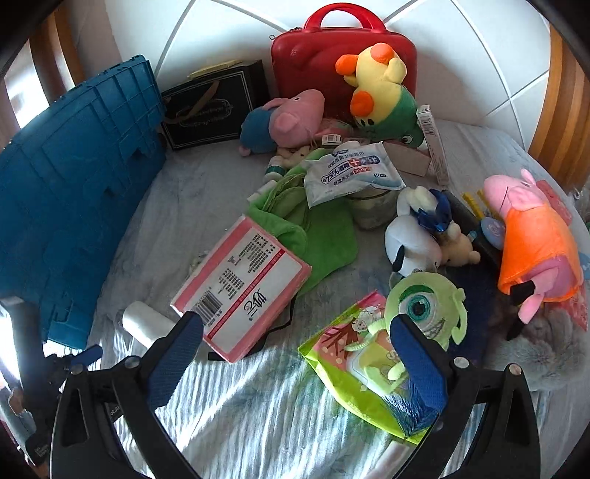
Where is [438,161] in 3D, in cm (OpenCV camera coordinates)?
(22.2, -13.6, 27.9)

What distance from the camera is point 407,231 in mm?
198

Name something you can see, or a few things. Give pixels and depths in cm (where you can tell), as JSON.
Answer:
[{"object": "green cloth", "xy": [316, 228], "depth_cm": 28.0}, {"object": "green packet", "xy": [353, 372], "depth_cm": 16.7}, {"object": "red case", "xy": [342, 48]}, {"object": "pink tissue pack", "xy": [243, 283], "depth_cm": 18.7}, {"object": "green one-eyed plush", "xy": [427, 306], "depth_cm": 14.0}]

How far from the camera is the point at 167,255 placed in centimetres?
30.0

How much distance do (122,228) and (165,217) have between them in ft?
0.35

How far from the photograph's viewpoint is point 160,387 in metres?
0.06

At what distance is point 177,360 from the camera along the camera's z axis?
0.251ft

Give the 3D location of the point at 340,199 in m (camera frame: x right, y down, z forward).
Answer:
(0.060, -0.067, 0.292)

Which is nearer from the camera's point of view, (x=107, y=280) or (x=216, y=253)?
(x=216, y=253)

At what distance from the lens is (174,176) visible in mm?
428

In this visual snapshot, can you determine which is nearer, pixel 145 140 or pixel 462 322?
pixel 462 322

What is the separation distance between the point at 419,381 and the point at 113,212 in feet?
1.46

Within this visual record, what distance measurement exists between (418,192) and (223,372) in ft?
0.89

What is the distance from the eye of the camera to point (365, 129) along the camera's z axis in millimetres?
318

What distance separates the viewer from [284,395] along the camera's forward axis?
0.599 ft

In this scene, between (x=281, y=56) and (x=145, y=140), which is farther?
(x=145, y=140)

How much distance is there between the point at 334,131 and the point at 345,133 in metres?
0.04

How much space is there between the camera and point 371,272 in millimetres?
245
